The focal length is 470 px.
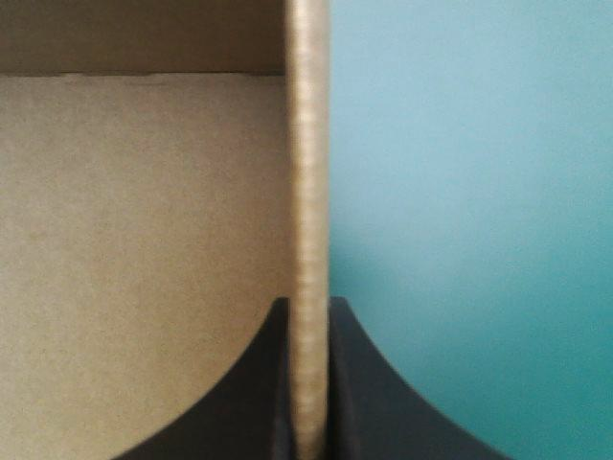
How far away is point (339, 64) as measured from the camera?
8.53 inches

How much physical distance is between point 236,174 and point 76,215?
0.06 m

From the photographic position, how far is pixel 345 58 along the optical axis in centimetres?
21.7

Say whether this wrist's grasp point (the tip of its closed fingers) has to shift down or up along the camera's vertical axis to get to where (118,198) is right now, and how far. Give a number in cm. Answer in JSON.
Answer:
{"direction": "up", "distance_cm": 3.5}

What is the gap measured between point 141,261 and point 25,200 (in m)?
0.04

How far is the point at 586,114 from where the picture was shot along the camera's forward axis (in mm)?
222

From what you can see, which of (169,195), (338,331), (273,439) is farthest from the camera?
(169,195)

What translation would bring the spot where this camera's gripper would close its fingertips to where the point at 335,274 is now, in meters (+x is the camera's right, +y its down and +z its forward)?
(0.013, -0.001, 0.096)

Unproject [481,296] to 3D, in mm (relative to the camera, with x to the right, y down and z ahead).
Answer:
(82, 41, 221)

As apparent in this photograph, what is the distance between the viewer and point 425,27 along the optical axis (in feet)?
0.72

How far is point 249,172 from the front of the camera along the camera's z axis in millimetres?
167

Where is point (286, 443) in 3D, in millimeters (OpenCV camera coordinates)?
(-3, 34, 68)

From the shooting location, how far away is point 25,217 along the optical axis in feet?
0.55

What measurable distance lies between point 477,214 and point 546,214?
0.03 meters

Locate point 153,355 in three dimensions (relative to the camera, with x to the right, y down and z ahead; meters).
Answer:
(-0.057, 0.056, 0.180)

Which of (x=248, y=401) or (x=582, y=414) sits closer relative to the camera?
(x=248, y=401)

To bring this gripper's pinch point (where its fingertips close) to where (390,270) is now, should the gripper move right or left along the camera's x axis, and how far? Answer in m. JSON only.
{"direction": "right", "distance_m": 0.038}

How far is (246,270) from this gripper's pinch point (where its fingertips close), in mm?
58

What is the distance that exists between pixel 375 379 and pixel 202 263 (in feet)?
0.34

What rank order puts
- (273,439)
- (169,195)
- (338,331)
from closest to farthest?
1. (273,439)
2. (338,331)
3. (169,195)

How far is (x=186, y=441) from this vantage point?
0.06m

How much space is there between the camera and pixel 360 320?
8.60 inches

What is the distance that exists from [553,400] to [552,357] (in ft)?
0.06

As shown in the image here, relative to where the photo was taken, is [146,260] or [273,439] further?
[146,260]

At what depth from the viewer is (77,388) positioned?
0.592 feet

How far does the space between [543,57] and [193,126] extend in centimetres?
16.6
